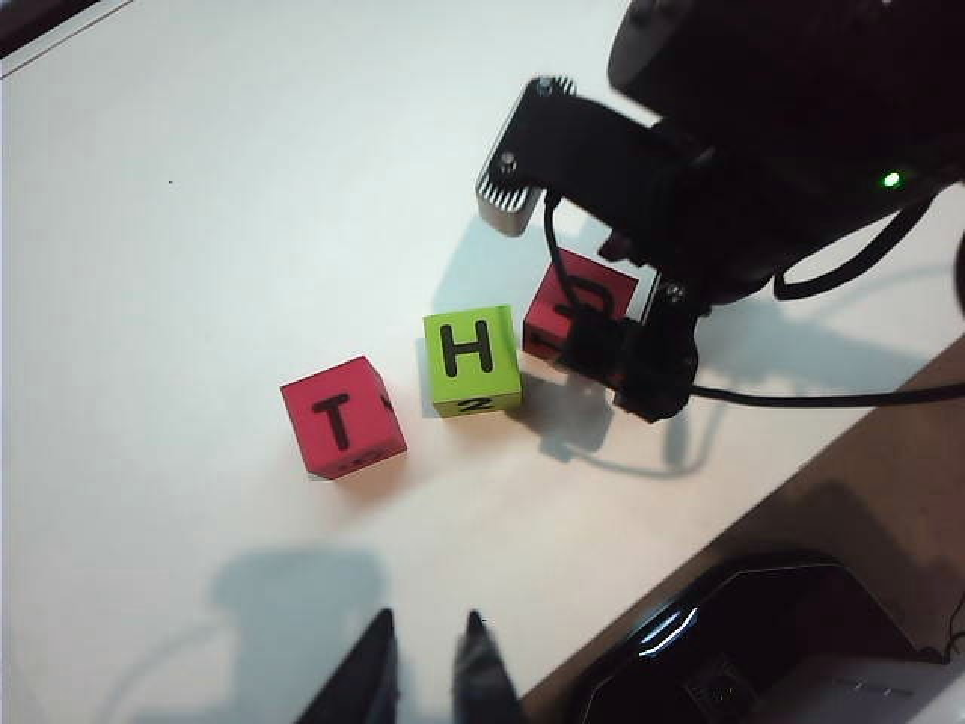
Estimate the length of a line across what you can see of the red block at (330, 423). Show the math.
Physical size ≈ 5.4 cm
Edge pixels: (296, 437), (389, 401)
Apparent size = sqrt((389 - 296)^2 + (437 - 401)^2) = 100 px
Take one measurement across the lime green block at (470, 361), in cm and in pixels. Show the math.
Physical size ≈ 5.0 cm
Edge pixels: (428, 367), (517, 355)
Apparent size = sqrt((517 - 428)^2 + (367 - 355)^2) = 90 px
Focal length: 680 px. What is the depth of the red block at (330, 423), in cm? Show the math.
Distance = focal length * physical size / apparent size = 680 * 5.4 / 100 = 36.7 cm
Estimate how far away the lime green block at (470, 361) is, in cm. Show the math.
Distance = focal length * physical size / apparent size = 680 * 5.0 / 90 = 37.8 cm
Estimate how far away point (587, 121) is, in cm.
28.9
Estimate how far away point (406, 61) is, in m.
0.492
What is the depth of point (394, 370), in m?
0.434
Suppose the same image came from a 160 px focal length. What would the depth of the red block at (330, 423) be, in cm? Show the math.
Distance = focal length * physical size / apparent size = 160 * 5.4 / 100 = 8.6 cm
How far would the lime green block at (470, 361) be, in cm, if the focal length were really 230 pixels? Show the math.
Distance = focal length * physical size / apparent size = 230 * 5.0 / 90 = 12.8 cm
